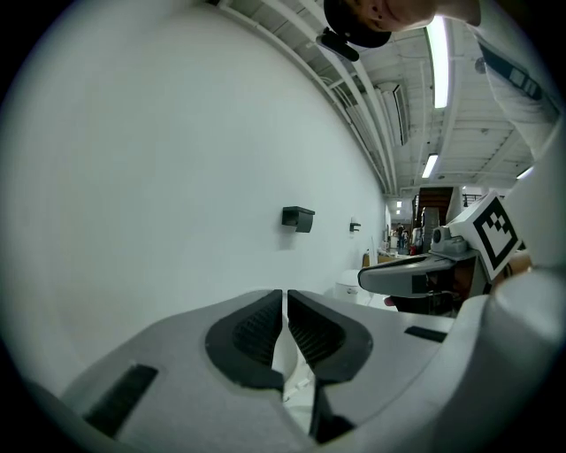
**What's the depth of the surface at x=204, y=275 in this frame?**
460 mm.

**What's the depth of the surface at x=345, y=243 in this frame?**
1421 mm.

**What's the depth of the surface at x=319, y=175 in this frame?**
1004 mm.

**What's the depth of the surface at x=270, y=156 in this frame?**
662 mm.

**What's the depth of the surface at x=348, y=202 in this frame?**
1451 mm.

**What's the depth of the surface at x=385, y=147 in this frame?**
1876 mm.

